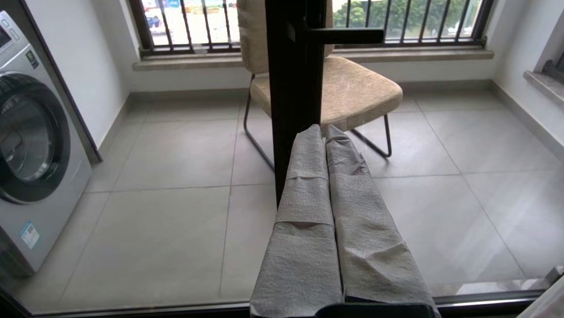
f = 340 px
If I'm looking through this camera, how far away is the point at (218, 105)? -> 7.7 ft
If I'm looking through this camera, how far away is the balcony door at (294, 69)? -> 1.6 ft
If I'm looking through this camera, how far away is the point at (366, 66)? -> 7.5 ft
